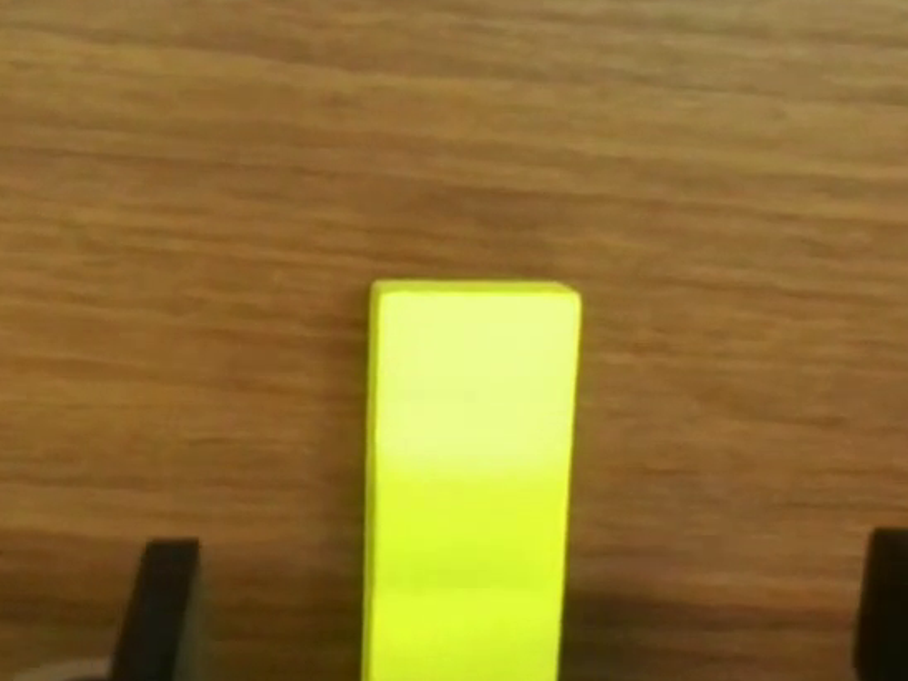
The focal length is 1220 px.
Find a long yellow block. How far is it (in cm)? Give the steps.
Position in the image: (474, 340)
Edges: (367, 562), (564, 570)
Apparent size = √((564 − 367)² + (570 − 562)²) = 197 px
True size ≈ 3.0 cm
Depth = focal length × true size ÷ apparent size = 1220 × 3.0 ÷ 197 = 18.6 cm
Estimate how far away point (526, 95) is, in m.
0.181
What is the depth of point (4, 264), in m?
0.184
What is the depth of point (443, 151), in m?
0.182
